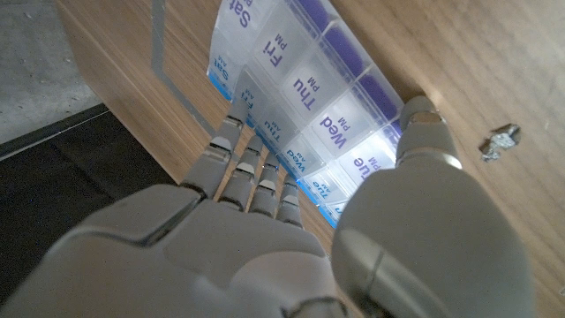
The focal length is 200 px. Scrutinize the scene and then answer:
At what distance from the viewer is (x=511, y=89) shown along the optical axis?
91 mm

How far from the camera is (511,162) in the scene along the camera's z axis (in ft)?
0.345

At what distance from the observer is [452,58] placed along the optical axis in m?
0.096

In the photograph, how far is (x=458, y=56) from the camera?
0.095 m

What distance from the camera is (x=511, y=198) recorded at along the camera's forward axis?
0.113 m

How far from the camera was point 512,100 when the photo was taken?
0.093m

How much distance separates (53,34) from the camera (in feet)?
1.097

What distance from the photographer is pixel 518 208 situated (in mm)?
114

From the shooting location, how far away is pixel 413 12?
9.5 cm
